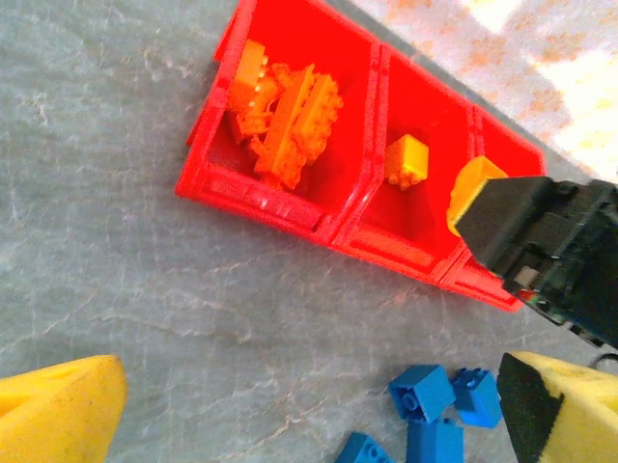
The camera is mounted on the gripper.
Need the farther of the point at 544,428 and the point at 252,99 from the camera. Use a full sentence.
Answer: Of the point at 544,428 and the point at 252,99, the more distant from the viewpoint is the point at 252,99.
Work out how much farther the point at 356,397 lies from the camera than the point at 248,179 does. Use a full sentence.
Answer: In this image, the point at 356,397 is behind the point at 248,179 by roughly 0.05 m.
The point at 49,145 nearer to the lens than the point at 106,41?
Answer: yes
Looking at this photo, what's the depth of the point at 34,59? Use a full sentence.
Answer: Measured from the camera, the point at 34,59 is 0.25 m away.
